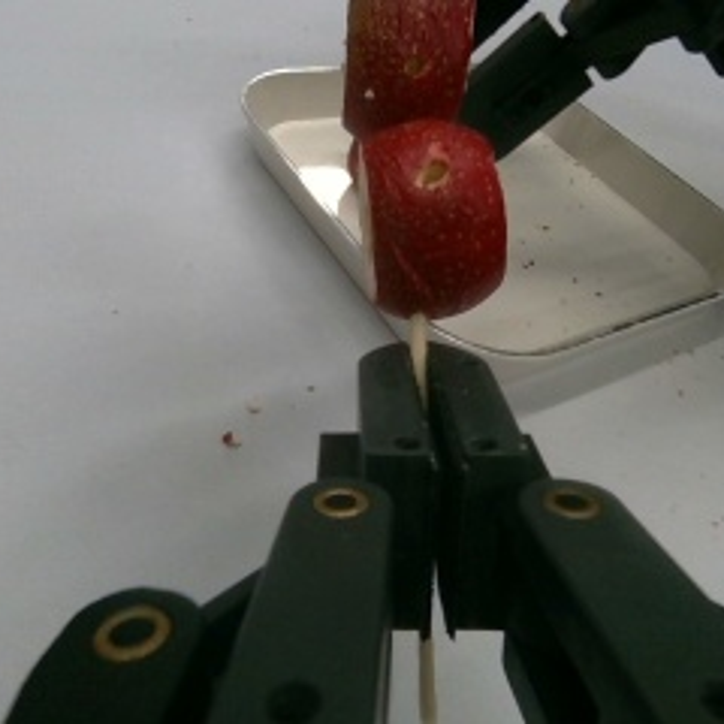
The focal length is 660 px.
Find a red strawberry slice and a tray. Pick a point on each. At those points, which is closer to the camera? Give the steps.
Red strawberry slice: at (432, 203), depth ≈ 8.7 cm
Tray: at (631, 251), depth ≈ 23.7 cm
Depths: 8.7 < 23.7
Closer: red strawberry slice
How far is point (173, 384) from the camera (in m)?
0.156
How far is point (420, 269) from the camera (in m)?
0.090
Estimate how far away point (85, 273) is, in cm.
17.5
